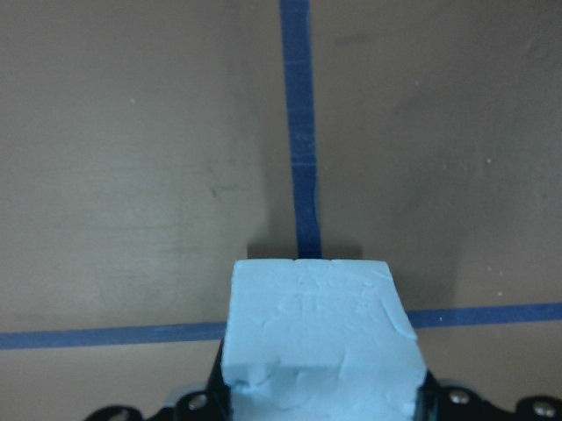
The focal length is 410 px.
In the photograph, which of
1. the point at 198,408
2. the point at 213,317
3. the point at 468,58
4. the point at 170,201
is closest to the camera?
the point at 198,408

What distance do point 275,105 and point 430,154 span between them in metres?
0.062

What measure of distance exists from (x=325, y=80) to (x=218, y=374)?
0.104 metres

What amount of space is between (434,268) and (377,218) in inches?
1.39

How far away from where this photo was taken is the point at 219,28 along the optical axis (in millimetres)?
139

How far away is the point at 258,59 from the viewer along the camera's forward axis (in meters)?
0.143

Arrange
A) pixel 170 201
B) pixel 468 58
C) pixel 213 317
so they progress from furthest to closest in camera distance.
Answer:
pixel 213 317 → pixel 170 201 → pixel 468 58

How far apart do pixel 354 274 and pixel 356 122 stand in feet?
0.186

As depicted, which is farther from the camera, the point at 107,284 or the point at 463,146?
the point at 107,284

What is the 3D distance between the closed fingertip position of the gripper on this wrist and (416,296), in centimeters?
5.5

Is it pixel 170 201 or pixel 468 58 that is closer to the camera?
pixel 468 58

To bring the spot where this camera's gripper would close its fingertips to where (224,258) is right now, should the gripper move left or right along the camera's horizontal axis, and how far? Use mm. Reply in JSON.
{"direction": "left", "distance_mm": 37}

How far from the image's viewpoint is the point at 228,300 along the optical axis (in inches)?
7.17

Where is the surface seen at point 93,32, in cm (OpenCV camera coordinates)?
(-6.5, -6.2, 14.0)

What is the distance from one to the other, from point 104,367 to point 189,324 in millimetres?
51

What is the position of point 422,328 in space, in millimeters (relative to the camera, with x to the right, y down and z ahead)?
(64, 54, 187)

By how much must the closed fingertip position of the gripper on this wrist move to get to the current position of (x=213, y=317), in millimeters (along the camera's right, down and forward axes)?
(-43, -9, 26)

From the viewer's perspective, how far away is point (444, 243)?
17.0 centimetres

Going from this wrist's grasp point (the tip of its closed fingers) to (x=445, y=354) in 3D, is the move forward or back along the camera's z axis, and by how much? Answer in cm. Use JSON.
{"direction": "forward", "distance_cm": 3.3}

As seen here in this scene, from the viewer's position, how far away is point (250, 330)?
126 mm

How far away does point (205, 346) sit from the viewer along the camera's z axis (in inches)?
7.57

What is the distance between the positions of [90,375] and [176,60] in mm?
156

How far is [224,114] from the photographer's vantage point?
151mm

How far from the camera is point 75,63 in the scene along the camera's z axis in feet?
0.473

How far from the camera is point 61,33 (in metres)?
0.140

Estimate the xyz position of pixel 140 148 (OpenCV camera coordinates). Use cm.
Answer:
(-5.4, -2.4, 15.6)

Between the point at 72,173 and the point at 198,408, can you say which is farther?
the point at 72,173
